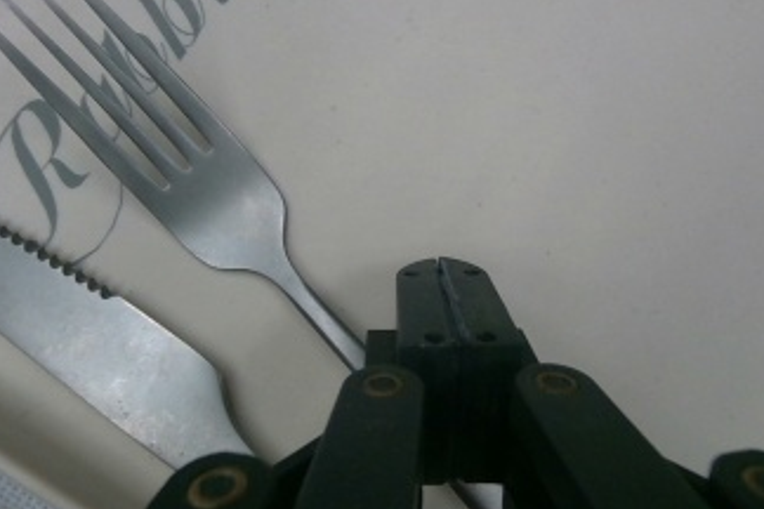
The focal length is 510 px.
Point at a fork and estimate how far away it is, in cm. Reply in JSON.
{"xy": [218, 203], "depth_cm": 11.2}
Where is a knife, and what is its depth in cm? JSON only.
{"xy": [95, 342], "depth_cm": 10.7}
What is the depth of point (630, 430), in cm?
6.1
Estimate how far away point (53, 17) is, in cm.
11.4
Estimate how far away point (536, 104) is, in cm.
12.0
